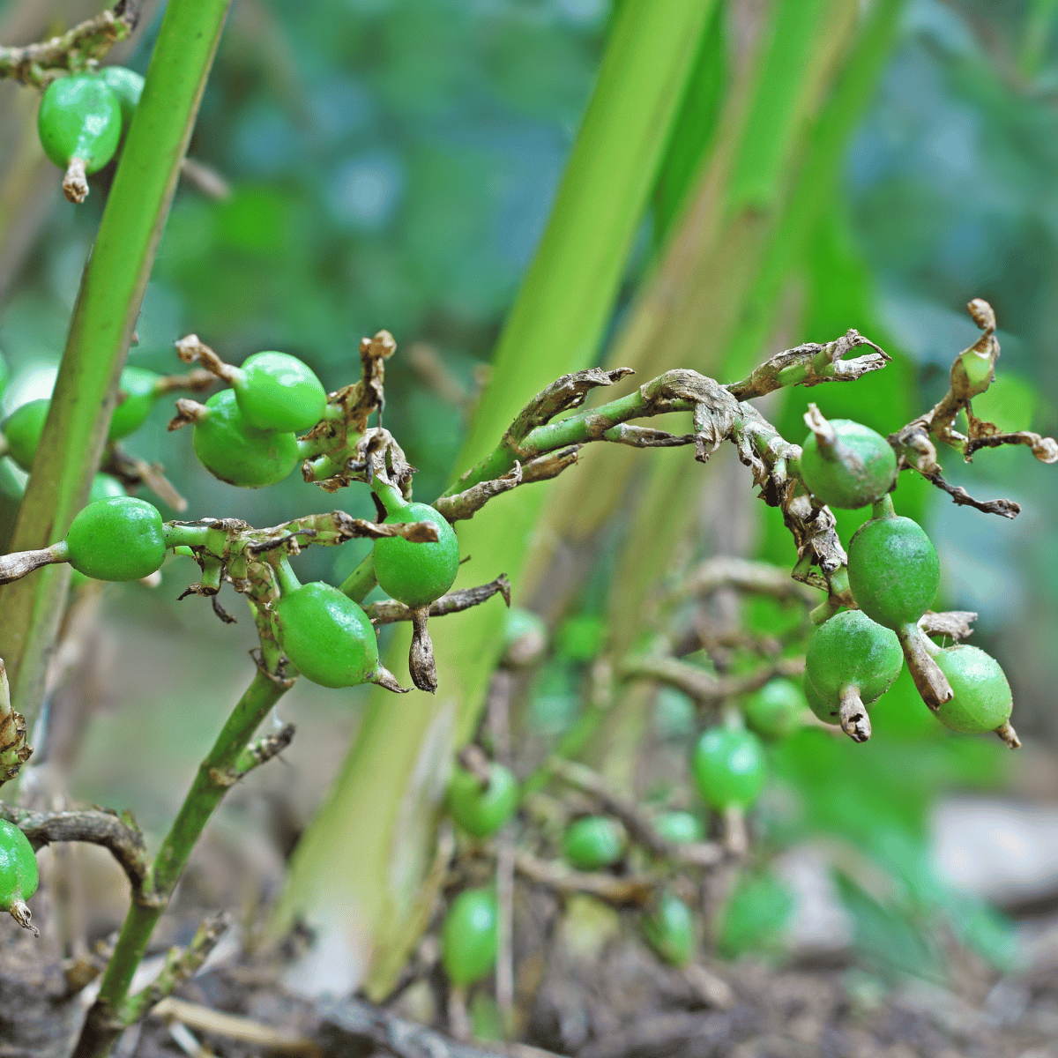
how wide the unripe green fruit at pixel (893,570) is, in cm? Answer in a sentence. Measured across, the unripe green fruit at pixel (893,570) comes to 1.1 cm.
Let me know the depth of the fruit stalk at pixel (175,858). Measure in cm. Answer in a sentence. The camera sees the fruit stalk at pixel (175,858) at a depth of 24.0 cm.
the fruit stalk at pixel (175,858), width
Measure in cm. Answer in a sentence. The fruit stalk at pixel (175,858) is approximately 0.4 cm in width.
